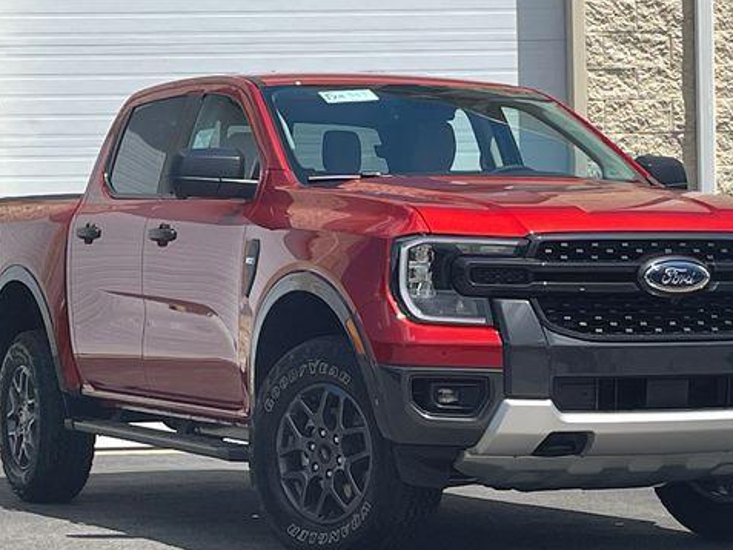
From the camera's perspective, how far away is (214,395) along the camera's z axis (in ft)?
29.6

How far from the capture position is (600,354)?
760 cm

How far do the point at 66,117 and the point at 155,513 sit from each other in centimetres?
549

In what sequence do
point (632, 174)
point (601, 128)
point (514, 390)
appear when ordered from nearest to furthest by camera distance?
point (514, 390)
point (632, 174)
point (601, 128)

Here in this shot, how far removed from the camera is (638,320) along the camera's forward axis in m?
7.74

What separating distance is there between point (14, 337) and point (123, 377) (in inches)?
57.8

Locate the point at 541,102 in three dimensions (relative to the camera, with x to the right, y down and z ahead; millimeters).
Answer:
(761, -751, 9973)

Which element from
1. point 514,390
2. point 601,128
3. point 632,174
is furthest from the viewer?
point 601,128

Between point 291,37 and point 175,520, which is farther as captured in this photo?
point 291,37

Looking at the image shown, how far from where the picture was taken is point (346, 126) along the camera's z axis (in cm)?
900

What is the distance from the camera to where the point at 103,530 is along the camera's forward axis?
945 centimetres

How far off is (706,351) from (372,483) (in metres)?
1.22

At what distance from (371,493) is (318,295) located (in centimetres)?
74

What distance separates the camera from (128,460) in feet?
47.0

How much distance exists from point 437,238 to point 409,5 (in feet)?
26.1

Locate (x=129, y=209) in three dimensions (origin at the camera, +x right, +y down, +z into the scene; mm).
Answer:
(-1001, -276, 9746)

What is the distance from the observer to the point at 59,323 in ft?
33.9

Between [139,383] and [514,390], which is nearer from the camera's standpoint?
[514,390]

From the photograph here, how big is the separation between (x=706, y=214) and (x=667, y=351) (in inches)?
22.9

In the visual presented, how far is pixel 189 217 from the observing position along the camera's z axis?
9161 mm

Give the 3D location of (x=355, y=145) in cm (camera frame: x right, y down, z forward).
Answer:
(-4, -50, 888)

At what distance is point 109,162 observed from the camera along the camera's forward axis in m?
10.4

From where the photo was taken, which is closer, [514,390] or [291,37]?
[514,390]
